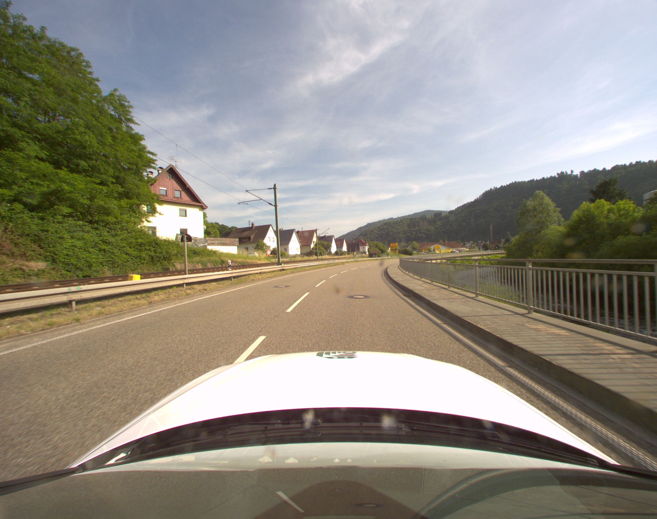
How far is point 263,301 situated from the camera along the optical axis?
8.54 meters

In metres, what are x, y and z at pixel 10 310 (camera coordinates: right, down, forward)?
(-6.57, 1.05, 5.01)

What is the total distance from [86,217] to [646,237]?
44.1 meters

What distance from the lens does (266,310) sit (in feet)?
22.6

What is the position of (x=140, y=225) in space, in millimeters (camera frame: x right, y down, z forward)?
(-15587, -2593, 19838)

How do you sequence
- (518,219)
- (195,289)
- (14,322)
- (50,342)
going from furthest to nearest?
(518,219) → (195,289) → (14,322) → (50,342)

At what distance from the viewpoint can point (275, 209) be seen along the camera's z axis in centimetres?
2341

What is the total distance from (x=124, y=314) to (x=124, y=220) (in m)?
15.7

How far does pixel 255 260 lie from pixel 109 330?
27207 millimetres

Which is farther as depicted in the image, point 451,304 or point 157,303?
point 157,303

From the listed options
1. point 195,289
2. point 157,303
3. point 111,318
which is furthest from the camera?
point 195,289

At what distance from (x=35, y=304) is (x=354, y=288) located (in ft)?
33.4

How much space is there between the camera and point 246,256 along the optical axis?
30.3m

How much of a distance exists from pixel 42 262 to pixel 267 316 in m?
13.4

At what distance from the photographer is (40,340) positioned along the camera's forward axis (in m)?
4.39

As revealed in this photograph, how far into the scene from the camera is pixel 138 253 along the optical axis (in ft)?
54.9

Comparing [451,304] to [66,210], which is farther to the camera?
[66,210]

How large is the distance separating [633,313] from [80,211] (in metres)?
23.7

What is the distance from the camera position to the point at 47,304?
18.4ft

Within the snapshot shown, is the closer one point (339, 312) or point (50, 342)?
point (50, 342)

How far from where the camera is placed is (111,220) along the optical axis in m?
16.5

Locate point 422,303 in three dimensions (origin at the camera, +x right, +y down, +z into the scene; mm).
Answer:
(2962, 1484, 8143)

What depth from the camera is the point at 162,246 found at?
18.4 m
